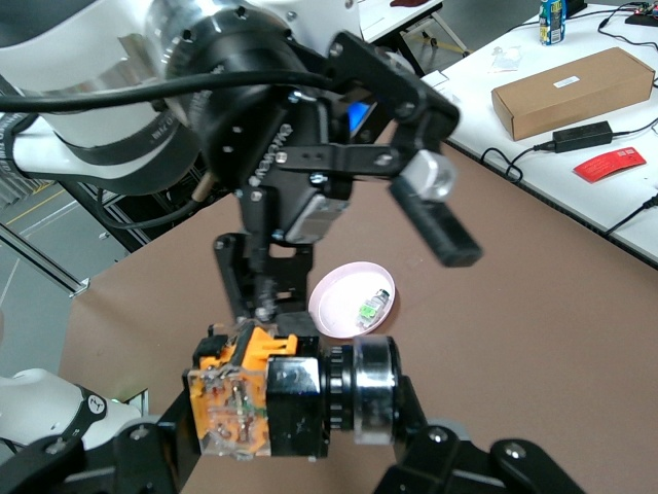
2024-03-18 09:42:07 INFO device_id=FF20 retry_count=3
What's the depth to the spot at <176, 48>?
Answer: Around 20.3cm.
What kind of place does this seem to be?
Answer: It looks like a robotics lab or workshop with tables and robot arms.
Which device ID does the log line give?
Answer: FF20
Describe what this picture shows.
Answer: A robot gripper holds an orange, black and clear part above a brown tabletop with a small pale pink dish on it, while a white table behind holds a box, cables and a can.
What distance is the spot at <433, 201> from the camera at?
Answer: Close to 17.3cm.
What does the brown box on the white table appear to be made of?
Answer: It appears to be made of cardboard.
What's the depth of the point at <372, 309> in this frame?
Answer: I'd say 77.2cm.
So how far is the spot at <225, 267> from the spot at <433, 201>?
Answer: My estimate is 14.3cm.
